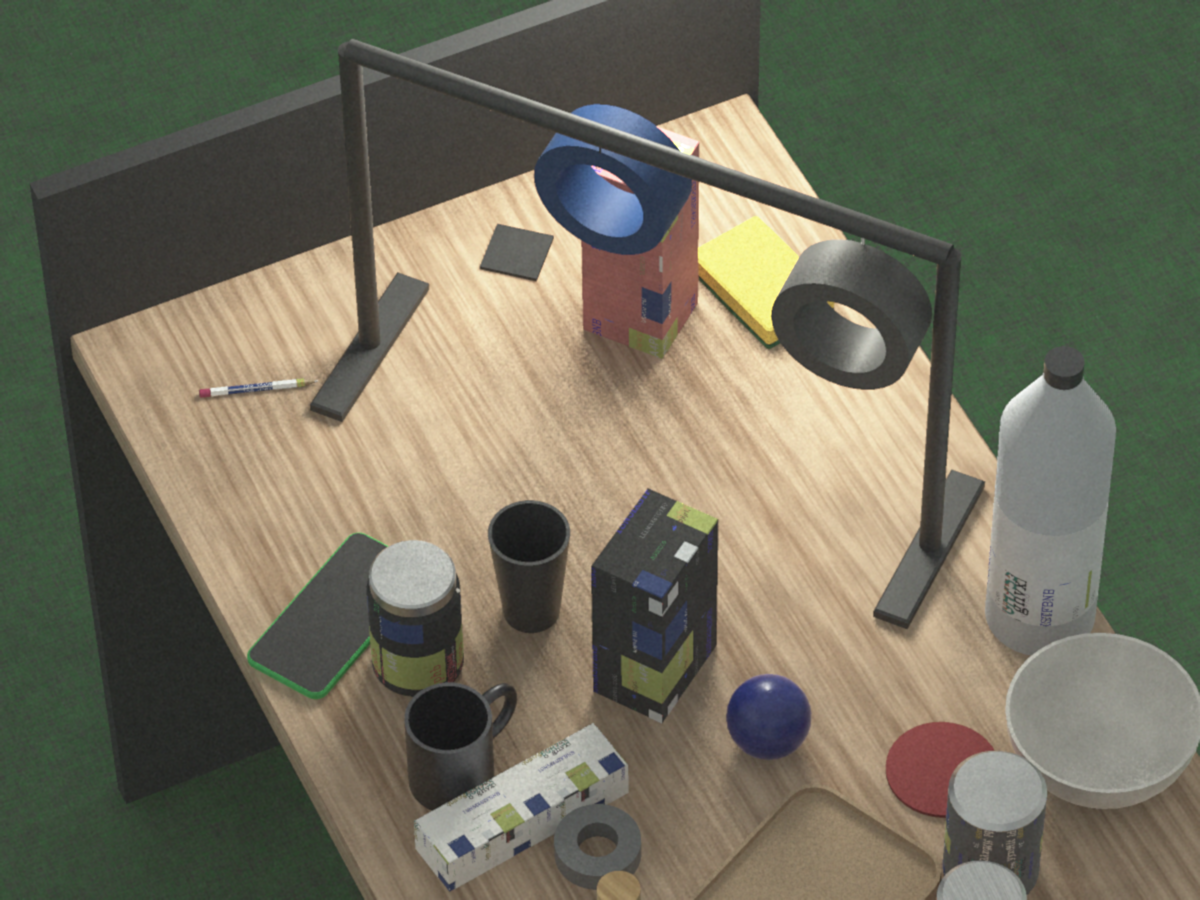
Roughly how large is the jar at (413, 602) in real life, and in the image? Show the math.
Real span ~ 12.4 cm
Endpoints: (409, 540), (420, 690)
Span in pixels = sqrt((420 - 409)**2 + (690 - 540)**2) = 150 px
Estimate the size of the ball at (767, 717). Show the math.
Real span ~ 6.5 cm
Endpoints: (739, 746), (798, 687)
Span in pixels = sqrt((798 - 739)**2 + (746 - 687)**2) = 83 px
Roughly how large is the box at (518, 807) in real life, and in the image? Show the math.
Real span ~ 17.1 cm
Endpoints: (425, 859), (618, 753)
Span in pixels = sqrt((618 - 425)**2 + (859 - 753)**2) = 220 px
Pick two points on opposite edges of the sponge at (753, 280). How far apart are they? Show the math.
Real span ~ 7.7 cm
Endpoints: (726, 308), (788, 246)
Span in pixels = sqrt((788 - 726)**2 + (308 - 246)**2) = 88 px
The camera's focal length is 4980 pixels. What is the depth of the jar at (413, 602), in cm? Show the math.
Depth = focal length * real span / span in pixels = 4980 * 12.4 / 150 = 411.7 cm
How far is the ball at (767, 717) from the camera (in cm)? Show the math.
Depth = focal length * real span / span in pixels = 4980 * 6.5 / 83 = 390.0 cm
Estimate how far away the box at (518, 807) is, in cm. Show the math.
Depth = focal length * real span / span in pixels = 4980 * 17.1 / 220 = 387.1 cm
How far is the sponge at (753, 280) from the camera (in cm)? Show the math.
Depth = focal length * real span / span in pixels = 4980 * 7.7 / 88 = 435.8 cm
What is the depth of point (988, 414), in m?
4.979
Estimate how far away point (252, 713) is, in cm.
467.5
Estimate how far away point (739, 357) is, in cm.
414.8
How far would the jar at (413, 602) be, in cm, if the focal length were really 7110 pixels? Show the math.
Depth = focal length * real span / span in pixels = 7110 * 12.4 / 150 = 587.8 cm
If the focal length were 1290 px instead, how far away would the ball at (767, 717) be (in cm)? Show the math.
Depth = focal length * real span / span in pixels = 1290 * 6.5 / 83 = 101.0 cm
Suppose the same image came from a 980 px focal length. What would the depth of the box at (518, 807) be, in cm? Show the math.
Depth = focal length * real span / span in pixels = 980 * 17.1 / 220 = 76.2 cm
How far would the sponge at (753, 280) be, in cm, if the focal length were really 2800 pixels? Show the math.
Depth = focal length * real span / span in pixels = 2800 * 7.7 / 88 = 245.0 cm
